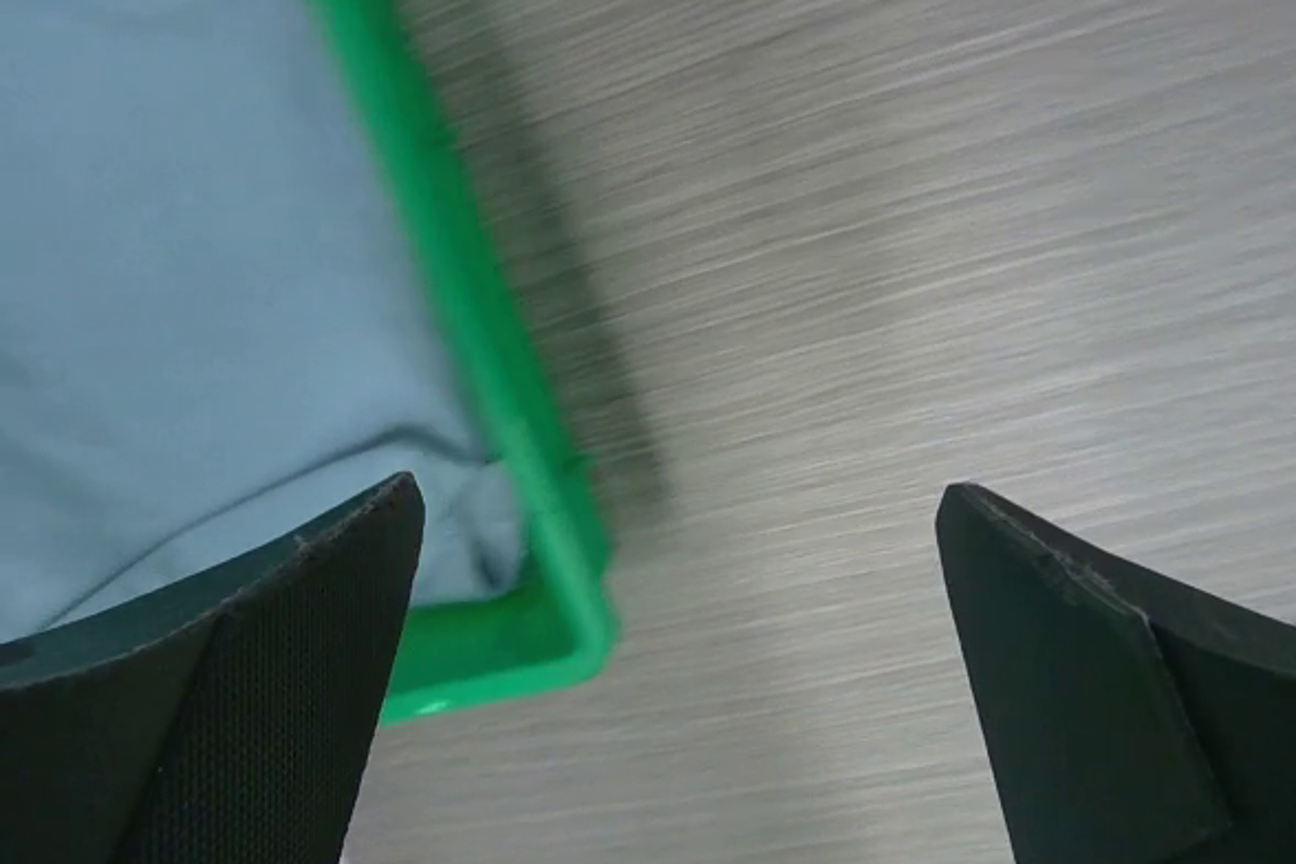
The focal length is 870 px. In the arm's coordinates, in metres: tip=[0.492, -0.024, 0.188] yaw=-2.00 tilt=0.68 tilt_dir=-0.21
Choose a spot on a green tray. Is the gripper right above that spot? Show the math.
Green tray: pixel (536, 640)
Spot straight below the gripper: (776, 336)
Gap right in the image: about -0.080 m
Gap up in the image: about -0.105 m
Image right, in the arm's axes = (cos(yaw), sin(yaw)) = (cos(-2.00), sin(-2.00)) = (-0.416, -0.909)
Image up, in the arm's axes = (-sin(yaw), cos(yaw)) = (0.909, -0.416)
Move = gap right * image right + gap up * image up = -0.080 * (-0.416, -0.909) + (-0.105) * (0.909, -0.416) = (-0.062, 0.116) m
Target = tip + move = (0.492, -0.024) + (-0.062, 0.116) = (0.430, 0.092) m
Length of the move = sqrt((-0.062)^2 + 0.116^2) = 0.132 m
Lined up (within 0.02 m)? 0.132 >= 0.02, so no
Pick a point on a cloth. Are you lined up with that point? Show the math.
Cloth: pixel (223, 358)
Spot straight below the gripper: (776, 336)
Gap right in the image: about -0.212 m
Gap up in the image: about -0.010 m
Image right, in the arm's axes = (cos(yaw), sin(yaw)) = (cos(-2.00), sin(-2.00)) = (-0.416, -0.909)
Image up, in the arm's axes = (-sin(yaw), cos(yaw)) = (0.909, -0.416)
Move = gap right * image right + gap up * image up = -0.212 * (-0.416, -0.909) + (-0.010) * (0.909, -0.416) = (0.079, 0.197) m
Target = tip + move = (0.492, -0.024) + (0.079, 0.197) = (0.571, 0.173) m
Length of the move = sqrt(0.079^2 + 0.197^2) = 0.212 m
Lined up (within 0.02 m)? 0.212 >= 0.02, so no
